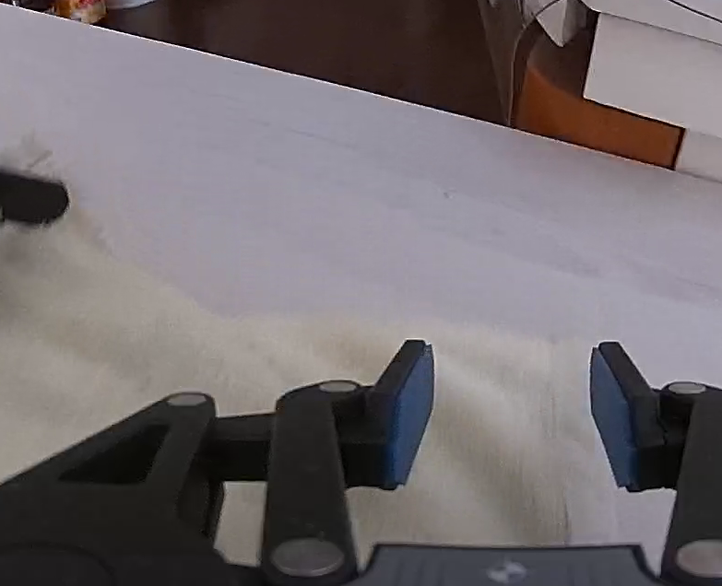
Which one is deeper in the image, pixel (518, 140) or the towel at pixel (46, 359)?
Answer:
pixel (518, 140)
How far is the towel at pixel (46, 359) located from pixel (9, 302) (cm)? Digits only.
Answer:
3.4
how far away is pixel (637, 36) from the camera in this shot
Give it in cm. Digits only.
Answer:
23.0
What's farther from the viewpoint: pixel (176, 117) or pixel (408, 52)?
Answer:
pixel (408, 52)
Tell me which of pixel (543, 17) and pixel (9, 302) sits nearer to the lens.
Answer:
pixel (9, 302)
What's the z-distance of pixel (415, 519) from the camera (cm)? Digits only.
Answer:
17.1
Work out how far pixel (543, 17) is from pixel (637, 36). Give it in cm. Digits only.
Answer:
4.8
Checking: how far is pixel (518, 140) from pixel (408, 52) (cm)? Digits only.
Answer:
154.0
